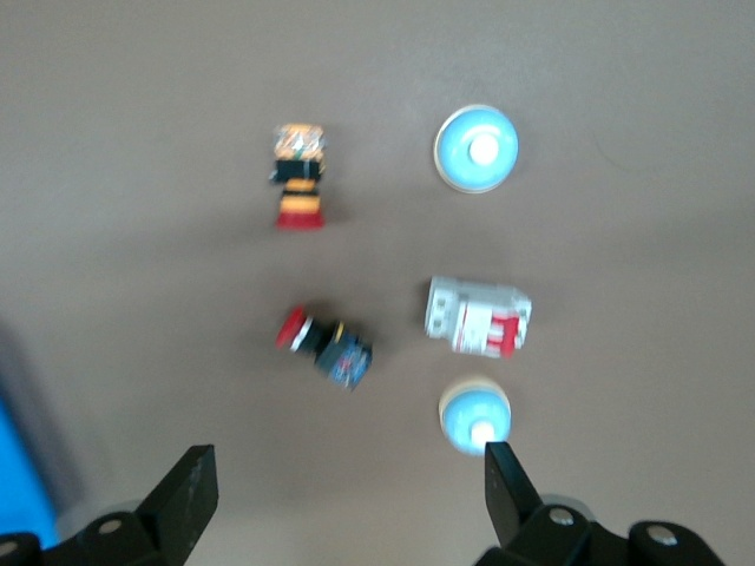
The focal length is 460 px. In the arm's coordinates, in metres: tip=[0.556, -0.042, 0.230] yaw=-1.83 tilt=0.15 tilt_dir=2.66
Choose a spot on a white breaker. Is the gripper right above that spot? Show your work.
White breaker: at (480, 317)
Going straight down, the gripper lands at: (374, 281)
Gap right in the image ≈ 0.080 m
Gap up in the image ≈ -0.011 m
Image right, in the arm's axes = (cos(yaw), sin(yaw)) = (cos(-1.83), sin(-1.83)) = (-0.256, -0.967)
Image up, in the arm's axes = (-sin(yaw), cos(yaw)) = (0.967, -0.256)
Move = gap right × image right + gap up × image up = 0.080 × (-0.256, -0.967) + (-0.011) × (0.967, -0.256) = (-0.031, -0.075) m
New position = tip + move = (0.556, -0.042) + (-0.031, -0.075) = (0.525, -0.117) m
Length of the move = √((-0.031)² + (-0.075)²) = 0.081 m
Lined up (within 0.02 m)? 0.081 ≥ 0.02, so no
